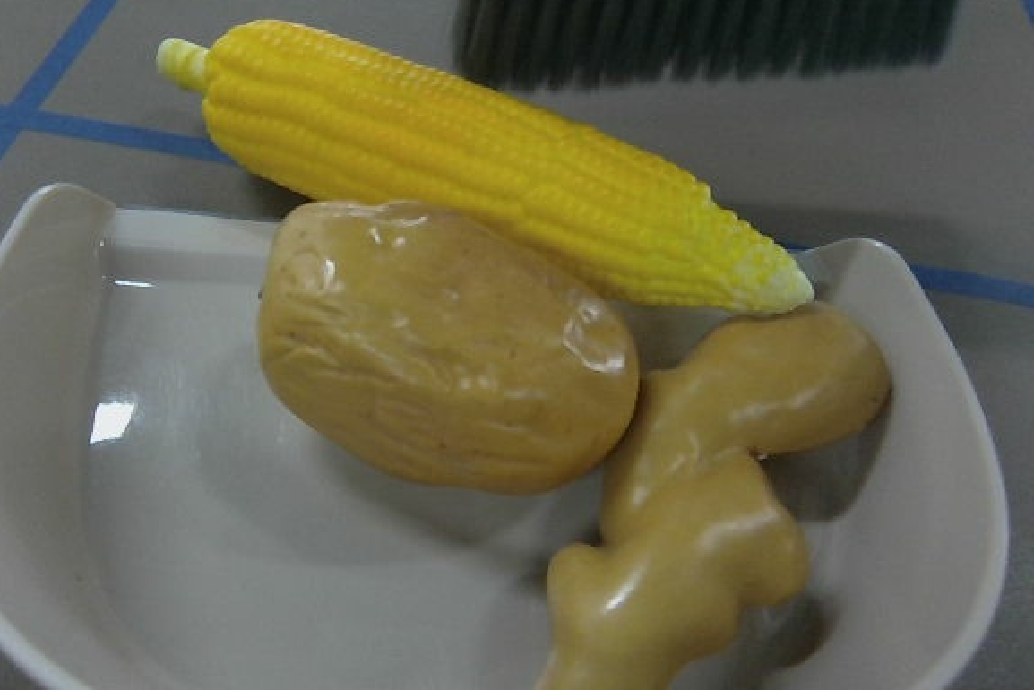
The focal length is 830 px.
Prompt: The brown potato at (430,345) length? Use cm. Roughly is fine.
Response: 9 centimeters

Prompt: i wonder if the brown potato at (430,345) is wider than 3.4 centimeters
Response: yes

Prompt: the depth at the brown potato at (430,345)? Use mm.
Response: 174 millimeters

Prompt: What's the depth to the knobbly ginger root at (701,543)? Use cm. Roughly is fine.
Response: 18 centimeters

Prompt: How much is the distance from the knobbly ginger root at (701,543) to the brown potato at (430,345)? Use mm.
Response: 71 millimeters

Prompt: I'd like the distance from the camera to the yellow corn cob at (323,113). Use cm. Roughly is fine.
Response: 23 centimeters

